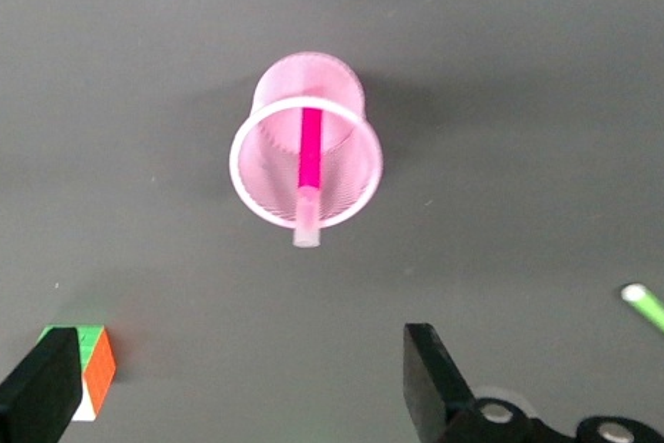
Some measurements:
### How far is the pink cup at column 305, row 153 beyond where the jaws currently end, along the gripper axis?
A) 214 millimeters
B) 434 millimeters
A

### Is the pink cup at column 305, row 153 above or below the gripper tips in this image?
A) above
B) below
A

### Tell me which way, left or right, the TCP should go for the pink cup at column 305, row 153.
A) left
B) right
B

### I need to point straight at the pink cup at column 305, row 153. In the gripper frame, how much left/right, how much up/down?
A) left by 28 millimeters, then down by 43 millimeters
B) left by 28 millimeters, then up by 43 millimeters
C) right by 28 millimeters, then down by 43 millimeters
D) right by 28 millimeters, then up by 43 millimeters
D

